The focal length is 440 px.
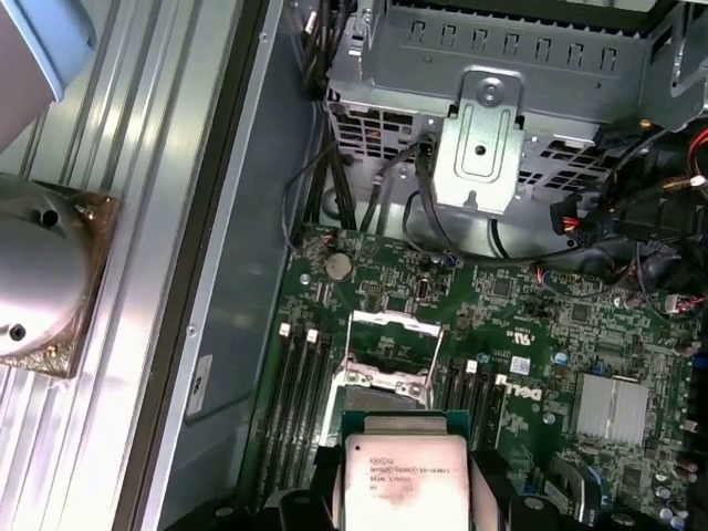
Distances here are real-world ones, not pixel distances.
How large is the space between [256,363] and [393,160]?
183 mm

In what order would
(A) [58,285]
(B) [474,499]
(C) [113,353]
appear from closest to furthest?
1. (B) [474,499]
2. (A) [58,285]
3. (C) [113,353]

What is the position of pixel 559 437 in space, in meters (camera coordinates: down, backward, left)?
(0.118, -0.310, -0.146)

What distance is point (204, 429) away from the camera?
9.53 inches

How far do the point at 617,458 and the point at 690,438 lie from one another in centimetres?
5.1

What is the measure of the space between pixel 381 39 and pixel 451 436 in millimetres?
233

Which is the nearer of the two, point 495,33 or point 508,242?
point 495,33

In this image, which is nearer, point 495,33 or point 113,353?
point 495,33

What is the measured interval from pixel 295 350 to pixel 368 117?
173mm

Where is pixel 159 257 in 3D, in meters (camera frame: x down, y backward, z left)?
(-0.012, -0.371, 0.165)

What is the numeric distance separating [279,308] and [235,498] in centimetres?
14.4

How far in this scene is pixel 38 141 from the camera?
0.391 meters

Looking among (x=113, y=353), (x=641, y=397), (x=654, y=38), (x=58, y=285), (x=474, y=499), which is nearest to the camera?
(x=474, y=499)

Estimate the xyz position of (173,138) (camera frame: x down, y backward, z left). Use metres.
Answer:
(-0.116, -0.381, 0.159)

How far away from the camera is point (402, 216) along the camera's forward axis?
351mm

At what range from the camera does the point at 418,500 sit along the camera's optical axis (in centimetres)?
13.9

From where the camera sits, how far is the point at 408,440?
141 millimetres

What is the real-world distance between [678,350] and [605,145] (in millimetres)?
166

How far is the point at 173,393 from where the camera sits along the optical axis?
18.4 cm

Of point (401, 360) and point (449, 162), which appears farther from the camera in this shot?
point (401, 360)

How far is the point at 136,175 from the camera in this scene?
38.0 cm

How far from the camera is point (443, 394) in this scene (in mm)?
316

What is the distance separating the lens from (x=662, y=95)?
0.747 ft
